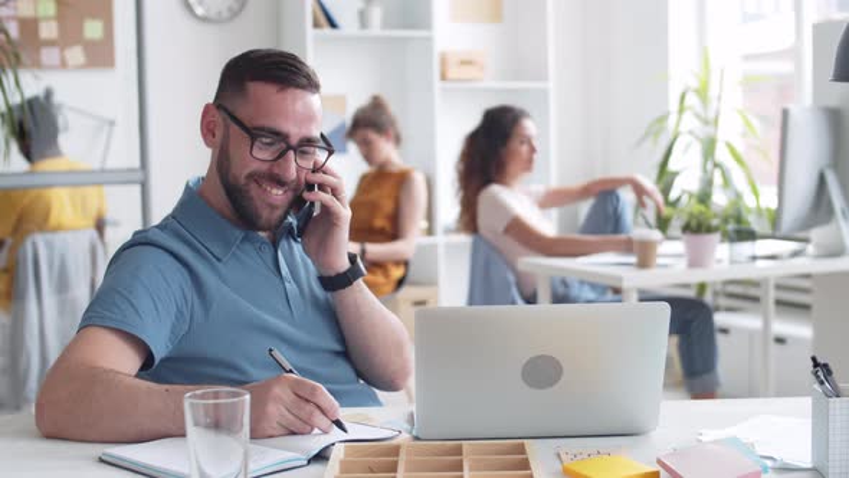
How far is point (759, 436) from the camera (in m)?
1.649
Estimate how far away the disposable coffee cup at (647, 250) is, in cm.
356.2
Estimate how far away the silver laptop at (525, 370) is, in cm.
160.6
